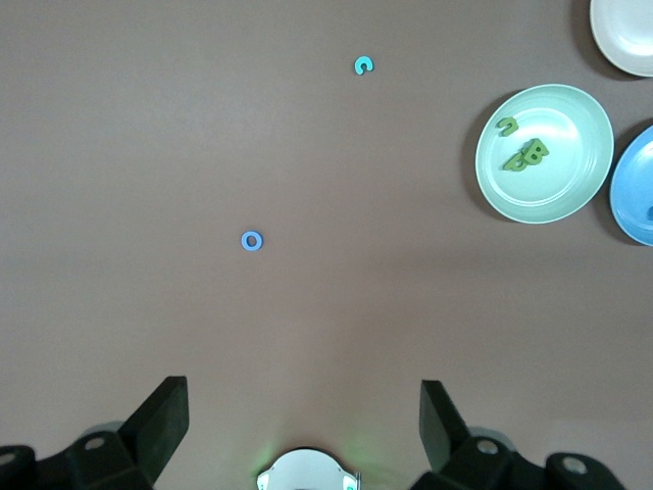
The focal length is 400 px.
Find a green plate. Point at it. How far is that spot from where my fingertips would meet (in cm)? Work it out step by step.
Where the fingertips would meet: pixel (304, 399), depth: about 16.4 cm
Green plate: pixel (541, 173), depth: about 59.7 cm
Forward = object depth - fingertip depth = 59.7 - 16.4 = 43.3 cm
Right of the fingertips: about 33.2 cm
Down from the fingertips: about -17.8 cm
Total distance = sqrt(forward^2 + right^2 + down^2) = sqrt(43.3^2 + 33.2^2 + (-17.8)^2) = 57.4 cm
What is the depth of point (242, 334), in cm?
68.4
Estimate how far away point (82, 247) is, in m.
0.65
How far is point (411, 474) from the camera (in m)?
0.75
